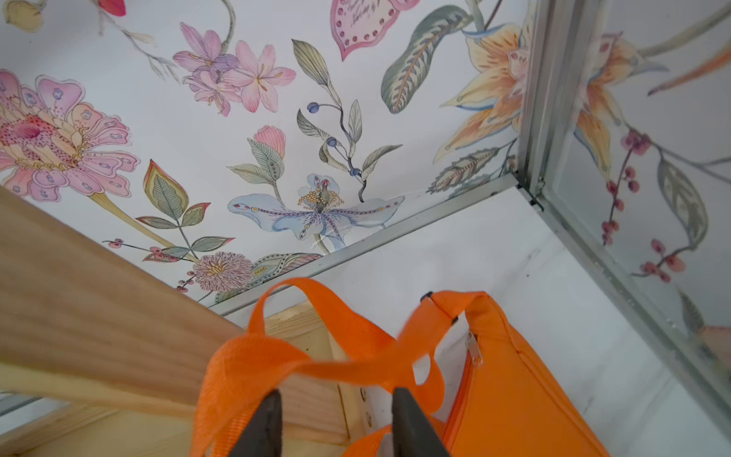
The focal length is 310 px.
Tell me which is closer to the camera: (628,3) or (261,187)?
(628,3)

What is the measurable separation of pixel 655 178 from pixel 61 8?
508mm

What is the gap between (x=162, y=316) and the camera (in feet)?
0.393

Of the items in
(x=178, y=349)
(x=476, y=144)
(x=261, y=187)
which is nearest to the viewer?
(x=178, y=349)

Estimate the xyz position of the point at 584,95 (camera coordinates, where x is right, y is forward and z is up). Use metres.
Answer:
(0.224, 0.345, 0.128)

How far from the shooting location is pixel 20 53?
0.708ft

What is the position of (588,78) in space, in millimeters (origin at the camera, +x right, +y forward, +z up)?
(219, 332, 138)

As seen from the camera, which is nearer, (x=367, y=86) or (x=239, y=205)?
(x=367, y=86)

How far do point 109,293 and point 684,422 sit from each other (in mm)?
406

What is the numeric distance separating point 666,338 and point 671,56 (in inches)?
9.30

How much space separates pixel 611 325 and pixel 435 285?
0.545 feet

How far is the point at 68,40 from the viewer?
221 millimetres

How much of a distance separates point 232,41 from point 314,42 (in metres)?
0.072

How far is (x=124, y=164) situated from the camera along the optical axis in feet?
0.987

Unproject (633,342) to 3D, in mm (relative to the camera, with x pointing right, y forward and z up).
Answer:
(244, 309, -98)

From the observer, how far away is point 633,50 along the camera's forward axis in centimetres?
27.9

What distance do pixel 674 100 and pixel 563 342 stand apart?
210mm

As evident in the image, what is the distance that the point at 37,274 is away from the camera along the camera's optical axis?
0.081 meters

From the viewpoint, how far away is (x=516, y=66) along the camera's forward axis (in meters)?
0.352

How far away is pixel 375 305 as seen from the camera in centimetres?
39.4

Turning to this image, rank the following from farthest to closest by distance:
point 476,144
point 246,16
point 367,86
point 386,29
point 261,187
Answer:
point 476,144 > point 261,187 > point 367,86 > point 386,29 > point 246,16

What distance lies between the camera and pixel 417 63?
1.050ft

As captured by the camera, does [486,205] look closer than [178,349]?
No
